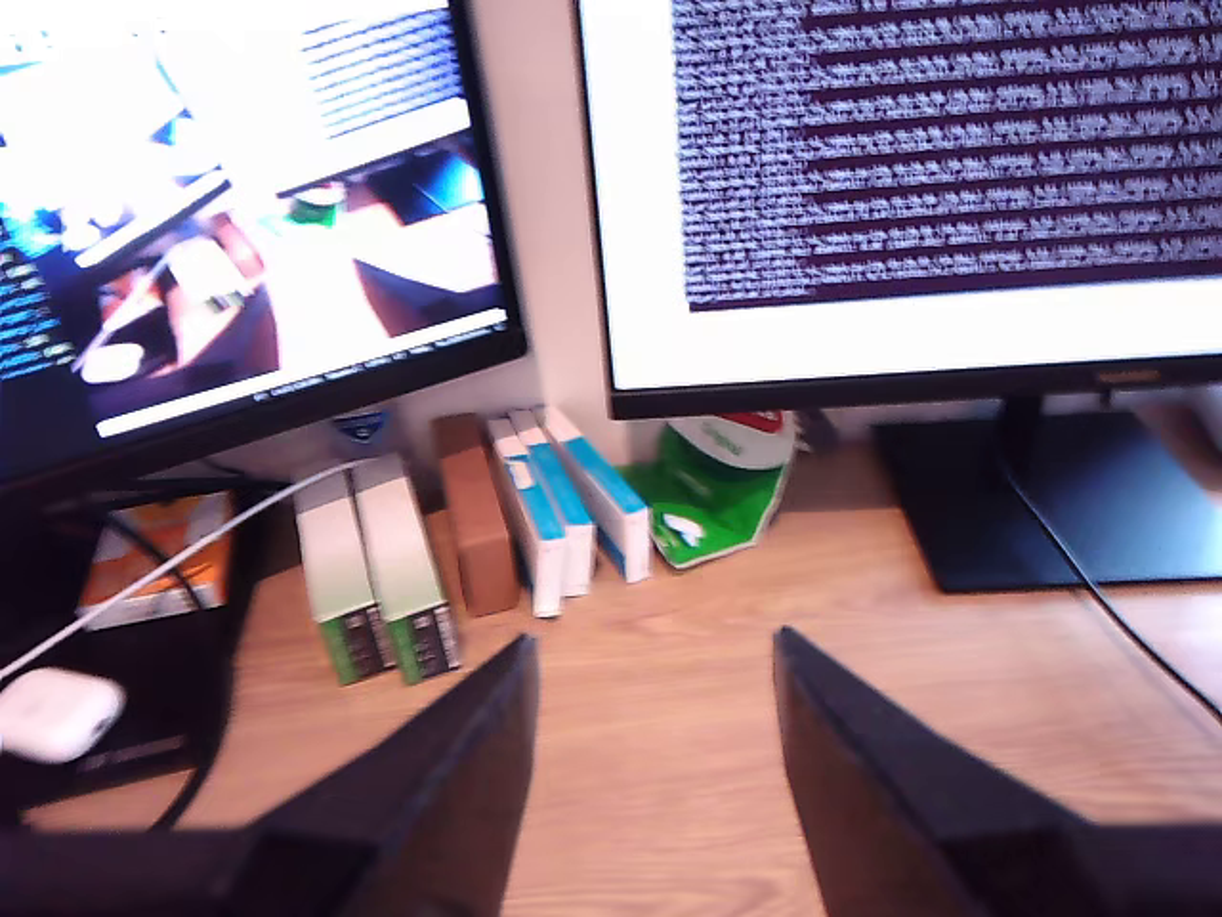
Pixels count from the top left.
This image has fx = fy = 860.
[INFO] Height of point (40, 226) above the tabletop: 25.3 centimetres
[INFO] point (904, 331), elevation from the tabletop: 15.2 centimetres
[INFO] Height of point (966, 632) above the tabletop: 0.0 centimetres
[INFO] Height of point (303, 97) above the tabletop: 28.3 centimetres
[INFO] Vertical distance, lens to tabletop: 35.3 centimetres
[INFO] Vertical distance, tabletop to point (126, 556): 4.3 centimetres
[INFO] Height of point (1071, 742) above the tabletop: 0.0 centimetres
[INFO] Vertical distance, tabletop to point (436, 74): 28.3 centimetres
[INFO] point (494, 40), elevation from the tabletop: 29.1 centimetres
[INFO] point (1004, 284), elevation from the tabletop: 17.4 centimetres
